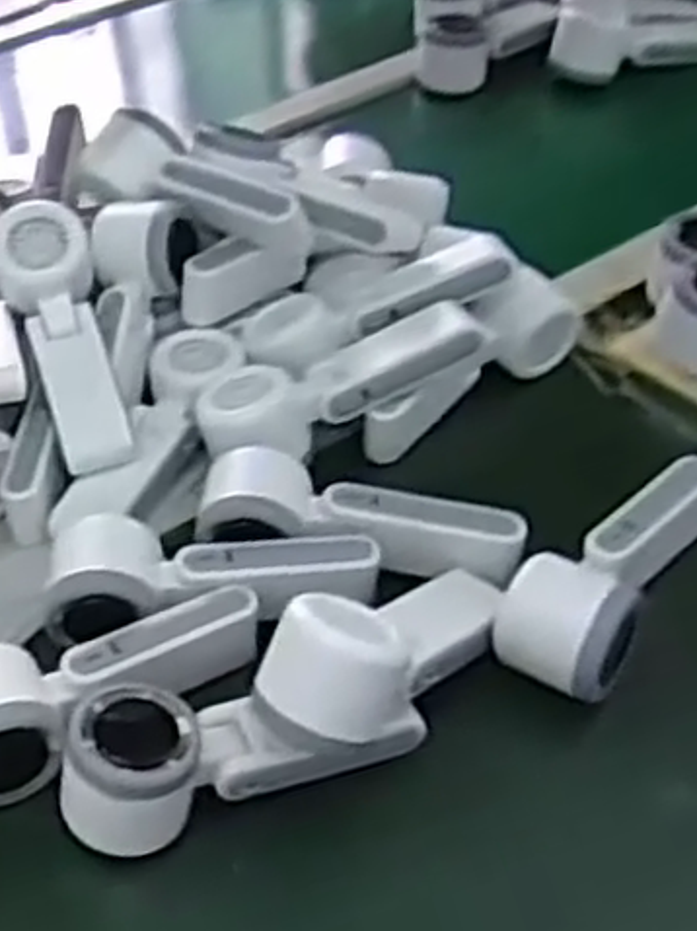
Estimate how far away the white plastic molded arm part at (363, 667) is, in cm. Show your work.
Edges: (253, 682), (487, 644)
True span ≈ 11.0 cm
Apparent span = √((487 - 253)² + (682 - 644)²) = 237 px
Focal length ≈ 1320 px
Depth = focal length · true span / apparent span = 1320 · 11.0 / 237 = 61.3 cm
